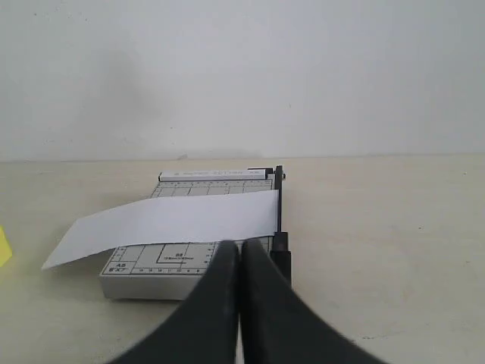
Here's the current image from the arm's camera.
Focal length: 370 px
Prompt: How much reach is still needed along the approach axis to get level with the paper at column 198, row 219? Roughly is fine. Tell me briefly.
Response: 31 cm ahead.

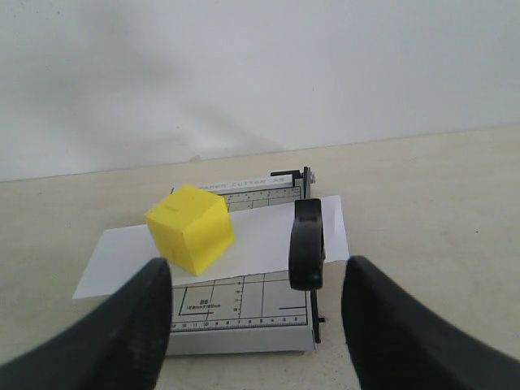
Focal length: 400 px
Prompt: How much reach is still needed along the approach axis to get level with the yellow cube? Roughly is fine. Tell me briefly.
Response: 24 cm ahead.

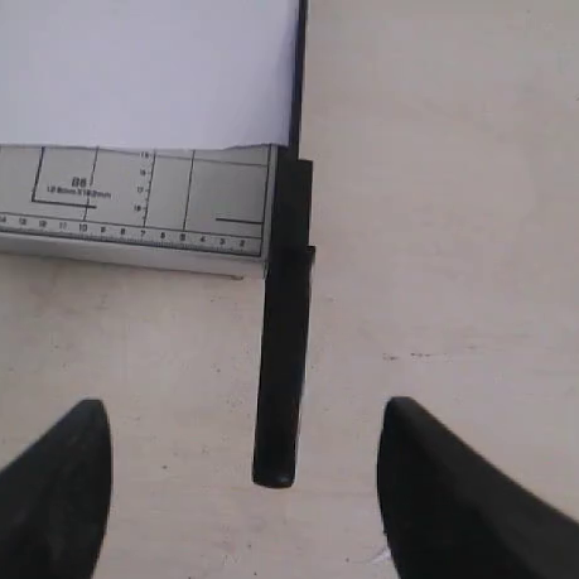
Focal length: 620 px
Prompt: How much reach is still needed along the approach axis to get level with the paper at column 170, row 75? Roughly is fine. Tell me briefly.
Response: 25 cm ahead.

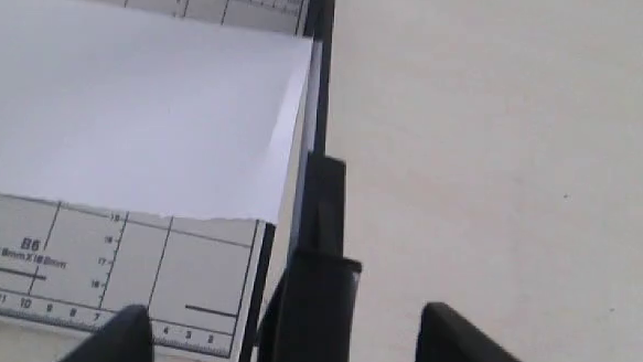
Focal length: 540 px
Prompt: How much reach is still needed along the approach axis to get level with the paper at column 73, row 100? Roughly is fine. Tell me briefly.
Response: 16 cm ahead.

